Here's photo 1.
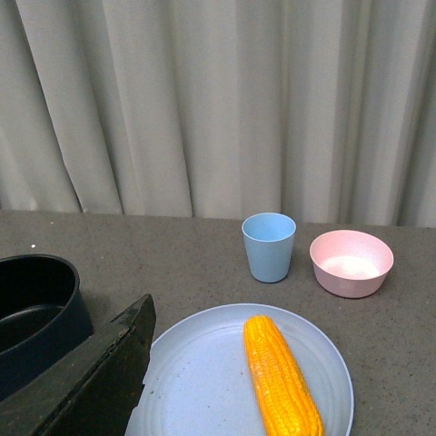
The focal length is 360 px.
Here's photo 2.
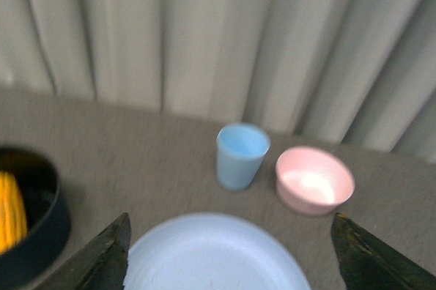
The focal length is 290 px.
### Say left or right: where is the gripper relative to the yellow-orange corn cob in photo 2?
Right

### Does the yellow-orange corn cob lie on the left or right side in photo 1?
Right

